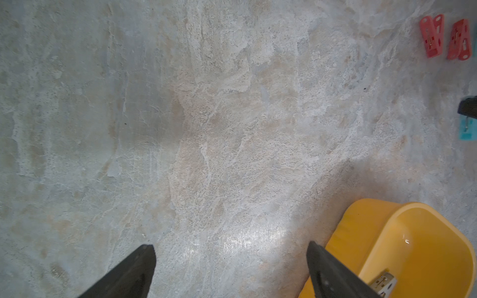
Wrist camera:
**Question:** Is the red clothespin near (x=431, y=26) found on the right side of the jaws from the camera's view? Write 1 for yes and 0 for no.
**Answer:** 1

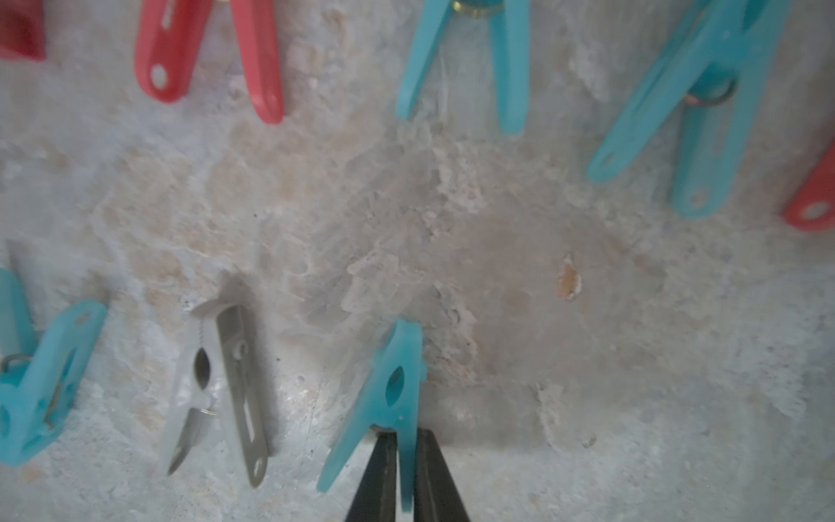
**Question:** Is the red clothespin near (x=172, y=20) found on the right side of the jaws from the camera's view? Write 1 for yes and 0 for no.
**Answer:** 0

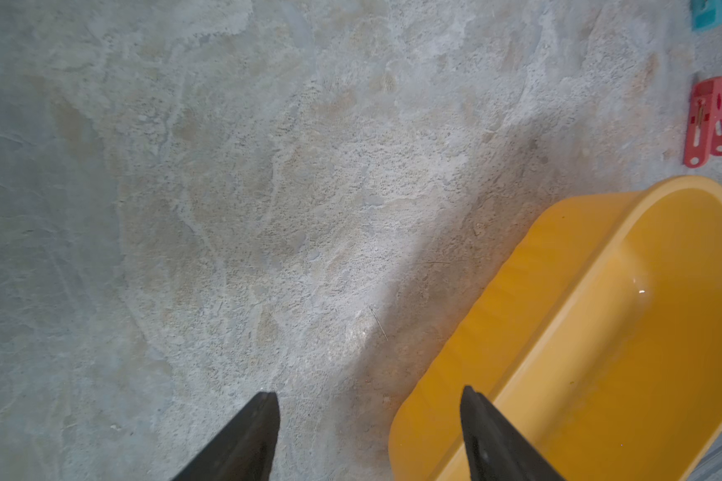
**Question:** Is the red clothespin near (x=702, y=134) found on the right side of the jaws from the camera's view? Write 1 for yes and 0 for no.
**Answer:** 1

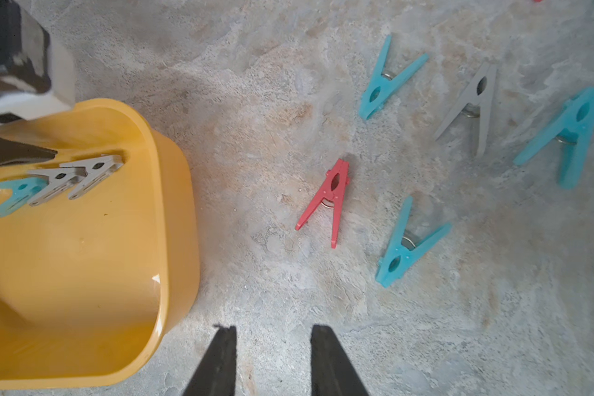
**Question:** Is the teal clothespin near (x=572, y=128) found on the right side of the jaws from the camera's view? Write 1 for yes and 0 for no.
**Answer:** 1

